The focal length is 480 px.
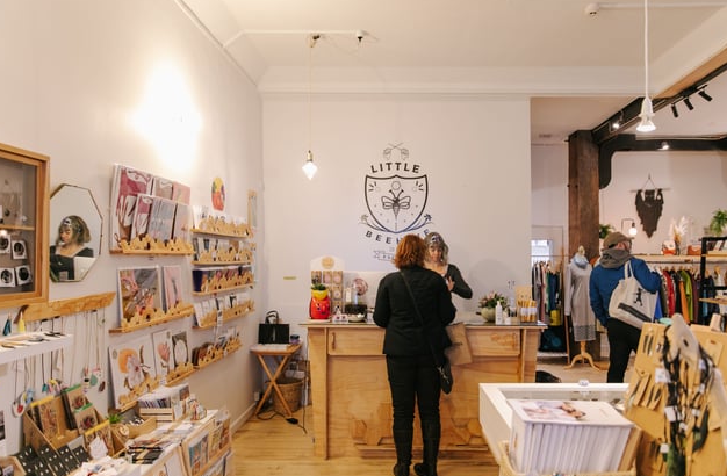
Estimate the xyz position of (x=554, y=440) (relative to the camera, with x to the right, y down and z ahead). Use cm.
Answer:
(51, 55, 129)

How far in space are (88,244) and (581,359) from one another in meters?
6.40

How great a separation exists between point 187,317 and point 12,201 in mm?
1702

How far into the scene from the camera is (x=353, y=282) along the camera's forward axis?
4480mm

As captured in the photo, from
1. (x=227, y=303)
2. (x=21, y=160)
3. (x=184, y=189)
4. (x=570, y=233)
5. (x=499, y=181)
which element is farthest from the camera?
(x=570, y=233)

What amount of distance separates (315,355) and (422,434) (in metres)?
0.95

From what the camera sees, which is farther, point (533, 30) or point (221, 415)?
point (533, 30)

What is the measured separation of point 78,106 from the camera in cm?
219

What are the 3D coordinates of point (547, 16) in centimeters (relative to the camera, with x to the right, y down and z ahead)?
(148, -177, 385)

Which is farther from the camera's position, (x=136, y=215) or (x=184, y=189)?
(x=184, y=189)

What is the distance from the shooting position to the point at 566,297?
6.83 m

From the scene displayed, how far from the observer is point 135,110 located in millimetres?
2667

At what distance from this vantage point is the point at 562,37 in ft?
13.9

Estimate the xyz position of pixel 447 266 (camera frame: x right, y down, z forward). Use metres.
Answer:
(0.80, 0.27, 4.57)

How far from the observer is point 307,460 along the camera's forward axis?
3.56m

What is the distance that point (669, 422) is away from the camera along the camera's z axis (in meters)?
1.14

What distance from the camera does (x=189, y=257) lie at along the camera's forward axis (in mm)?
3332

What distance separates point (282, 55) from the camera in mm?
4666

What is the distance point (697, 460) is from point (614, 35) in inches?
161

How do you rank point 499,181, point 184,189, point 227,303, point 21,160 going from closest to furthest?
point 21,160 → point 184,189 → point 227,303 → point 499,181

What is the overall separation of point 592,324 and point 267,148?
16.2 feet

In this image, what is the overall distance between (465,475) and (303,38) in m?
3.78

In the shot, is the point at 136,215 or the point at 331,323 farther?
the point at 331,323
